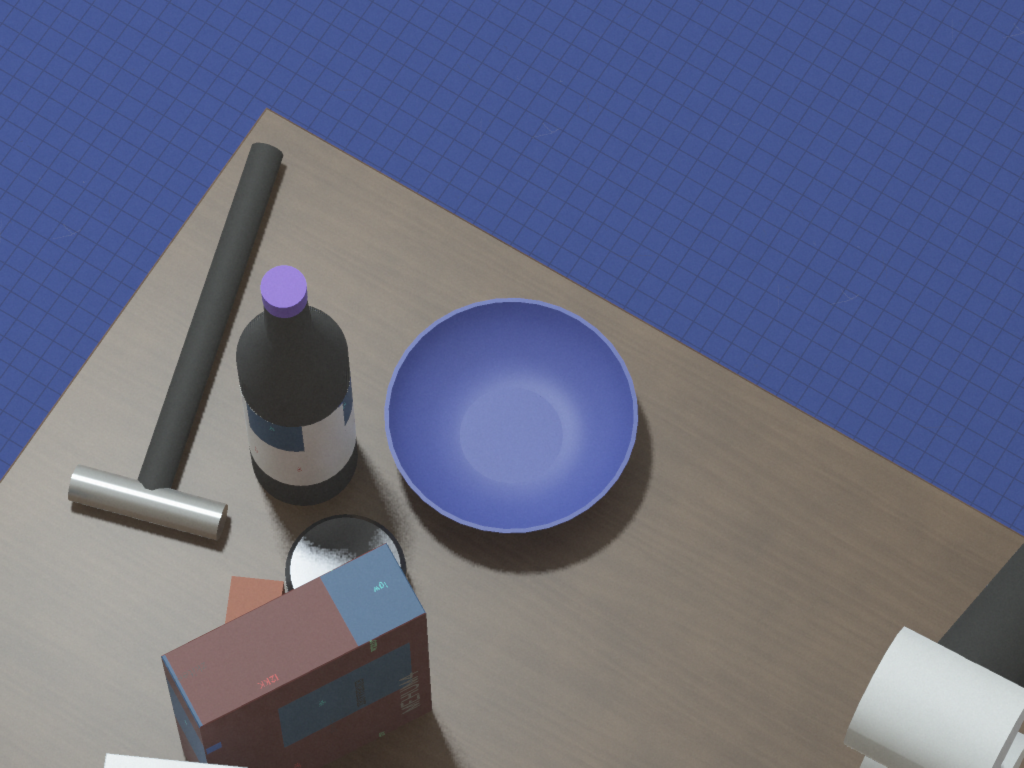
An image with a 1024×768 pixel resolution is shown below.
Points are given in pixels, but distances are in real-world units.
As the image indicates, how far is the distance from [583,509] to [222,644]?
326 mm

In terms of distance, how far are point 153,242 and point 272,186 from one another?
1015 mm

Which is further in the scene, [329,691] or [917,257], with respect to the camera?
[917,257]

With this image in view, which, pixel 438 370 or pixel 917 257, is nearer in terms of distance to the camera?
pixel 438 370

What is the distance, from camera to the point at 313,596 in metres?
2.918

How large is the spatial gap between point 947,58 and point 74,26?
84.9 cm

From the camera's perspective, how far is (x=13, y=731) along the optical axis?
309.6 cm

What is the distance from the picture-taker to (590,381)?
3.178 meters

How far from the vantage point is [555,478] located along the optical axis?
3162mm

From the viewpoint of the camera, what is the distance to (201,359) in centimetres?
317.7

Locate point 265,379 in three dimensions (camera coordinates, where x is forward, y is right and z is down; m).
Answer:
(2.976, -0.165, -0.003)

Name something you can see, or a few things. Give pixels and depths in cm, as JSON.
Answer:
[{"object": "bowl", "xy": [511, 415], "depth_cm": 318.2}, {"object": "hammer", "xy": [190, 377], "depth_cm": 317.0}]

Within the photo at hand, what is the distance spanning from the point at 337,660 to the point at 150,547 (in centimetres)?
28.8

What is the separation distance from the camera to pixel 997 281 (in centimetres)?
422.3

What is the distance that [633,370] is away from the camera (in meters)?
3.199

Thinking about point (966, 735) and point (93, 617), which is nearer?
point (966, 735)

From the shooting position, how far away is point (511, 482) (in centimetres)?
316.2

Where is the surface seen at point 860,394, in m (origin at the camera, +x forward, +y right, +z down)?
(4.179, 0.327, 0.010)
